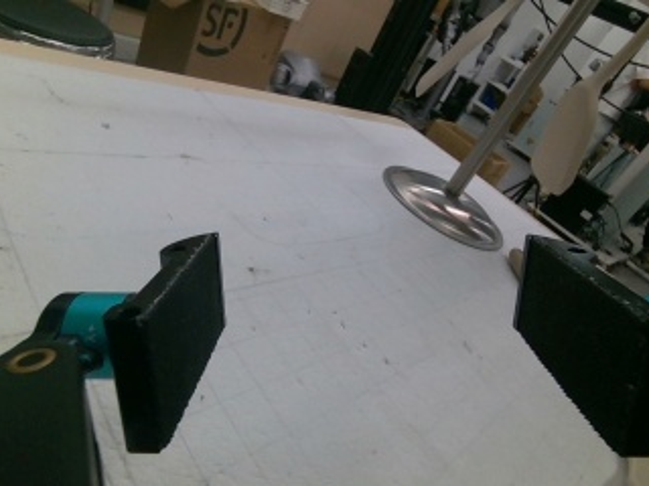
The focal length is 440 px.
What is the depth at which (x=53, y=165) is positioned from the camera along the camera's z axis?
0.246 meters

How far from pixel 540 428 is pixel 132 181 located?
0.280 m

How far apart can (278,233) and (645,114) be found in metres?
3.909

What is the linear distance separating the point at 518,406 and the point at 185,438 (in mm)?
194

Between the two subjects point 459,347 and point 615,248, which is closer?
point 459,347

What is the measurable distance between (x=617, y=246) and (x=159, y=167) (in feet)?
11.841

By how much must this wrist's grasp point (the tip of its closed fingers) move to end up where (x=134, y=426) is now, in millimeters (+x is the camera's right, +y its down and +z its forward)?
(-41, 22, -44)

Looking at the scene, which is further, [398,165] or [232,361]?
[398,165]

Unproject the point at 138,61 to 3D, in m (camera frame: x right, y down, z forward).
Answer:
(-0.759, -0.743, 1.798)

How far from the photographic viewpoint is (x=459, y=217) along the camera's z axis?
446mm

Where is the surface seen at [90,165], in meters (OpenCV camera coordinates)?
(-0.138, -0.046, 0.260)

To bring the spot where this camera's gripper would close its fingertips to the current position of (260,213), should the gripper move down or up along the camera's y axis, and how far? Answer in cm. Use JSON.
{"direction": "up", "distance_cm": 2.7}

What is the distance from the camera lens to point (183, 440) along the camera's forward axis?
6.18 inches

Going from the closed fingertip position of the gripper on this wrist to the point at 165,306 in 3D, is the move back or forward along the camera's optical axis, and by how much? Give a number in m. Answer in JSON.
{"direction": "back", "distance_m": 0.041}

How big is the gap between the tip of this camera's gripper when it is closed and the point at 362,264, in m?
0.194

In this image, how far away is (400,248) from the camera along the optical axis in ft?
1.162

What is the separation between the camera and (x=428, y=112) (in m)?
3.727

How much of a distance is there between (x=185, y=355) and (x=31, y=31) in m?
1.113

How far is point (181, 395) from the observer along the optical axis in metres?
0.078

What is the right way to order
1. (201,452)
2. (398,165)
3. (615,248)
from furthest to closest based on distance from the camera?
(615,248)
(398,165)
(201,452)

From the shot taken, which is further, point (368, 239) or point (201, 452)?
point (368, 239)

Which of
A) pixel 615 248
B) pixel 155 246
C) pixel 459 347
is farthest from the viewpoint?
pixel 615 248

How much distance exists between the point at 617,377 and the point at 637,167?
3732 millimetres

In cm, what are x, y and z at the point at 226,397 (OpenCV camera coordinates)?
(-4.0, 6.3, 17.8)

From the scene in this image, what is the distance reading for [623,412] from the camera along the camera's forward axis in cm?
6.9

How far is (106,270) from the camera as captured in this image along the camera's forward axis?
0.203m

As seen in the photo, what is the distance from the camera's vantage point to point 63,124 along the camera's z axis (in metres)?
0.283
